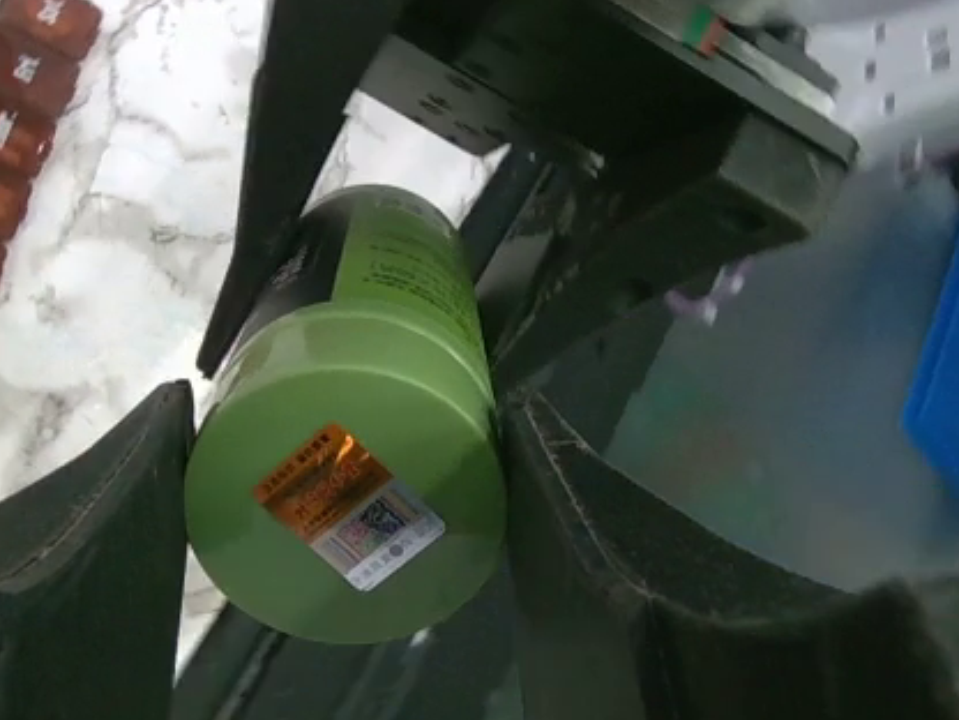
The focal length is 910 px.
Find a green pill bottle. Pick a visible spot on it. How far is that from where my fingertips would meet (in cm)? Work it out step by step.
Where the fingertips would meet: at (354, 406), depth ≈ 14.9 cm
Green pill bottle: at (344, 490), depth ≈ 13.6 cm
Forward = object depth − fingertip depth = 13.6 − 14.9 = -1.3 cm
Right of the fingertips ≈ -0.1 cm
Down from the fingertips ≈ 1.1 cm
Straight-line distance = √(forward² + right² + down²) = √((-1.3)² + (-0.1)² + 1.1²) = 1.7 cm
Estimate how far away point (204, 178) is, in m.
0.432
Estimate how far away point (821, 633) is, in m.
0.041
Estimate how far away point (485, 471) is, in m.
0.133
